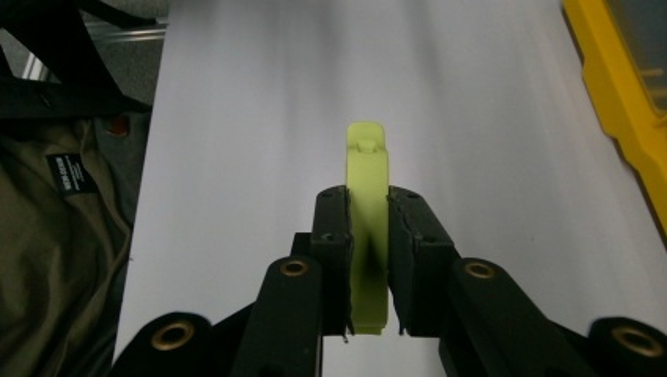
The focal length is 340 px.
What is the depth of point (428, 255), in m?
0.069
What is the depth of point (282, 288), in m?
0.061
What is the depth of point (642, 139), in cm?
20.5
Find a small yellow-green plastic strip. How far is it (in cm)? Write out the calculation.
Location: (367, 183)
Edge pixels: (367, 123), (367, 333)
Size in the image = 333 − 123 = 210 px
True size ≈ 5.5 cm
Depth = focal length × true size / size in the image = 340 × 5.5 / 210 = 8.9 cm
